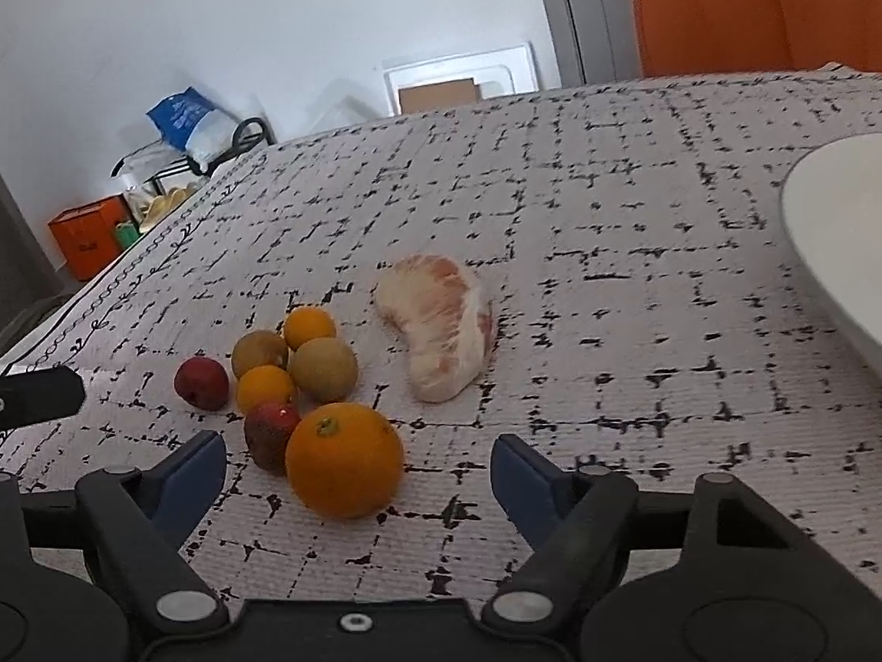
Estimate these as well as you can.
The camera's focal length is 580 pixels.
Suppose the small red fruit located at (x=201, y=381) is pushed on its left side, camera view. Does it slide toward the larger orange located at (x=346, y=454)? yes
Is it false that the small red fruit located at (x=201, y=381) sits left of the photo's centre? no
